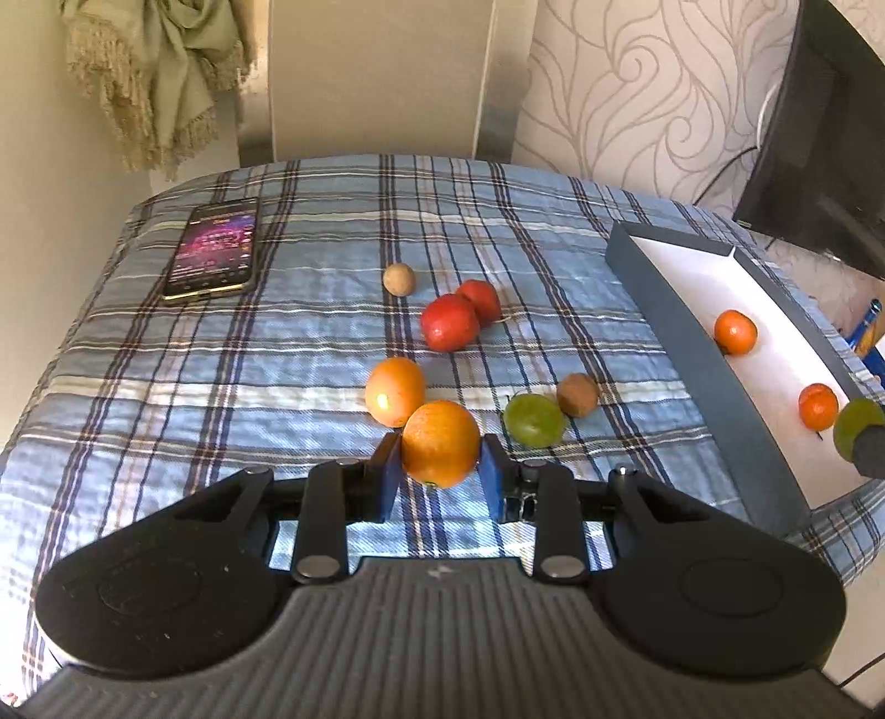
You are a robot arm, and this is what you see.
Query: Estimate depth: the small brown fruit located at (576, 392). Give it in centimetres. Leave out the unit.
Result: 21.8
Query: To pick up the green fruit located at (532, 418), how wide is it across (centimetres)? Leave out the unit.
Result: 3.2
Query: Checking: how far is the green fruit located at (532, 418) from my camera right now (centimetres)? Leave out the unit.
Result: 20.2
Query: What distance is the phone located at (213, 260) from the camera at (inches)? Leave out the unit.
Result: 11.5
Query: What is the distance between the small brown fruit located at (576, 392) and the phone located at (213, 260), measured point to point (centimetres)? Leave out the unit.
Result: 28.3
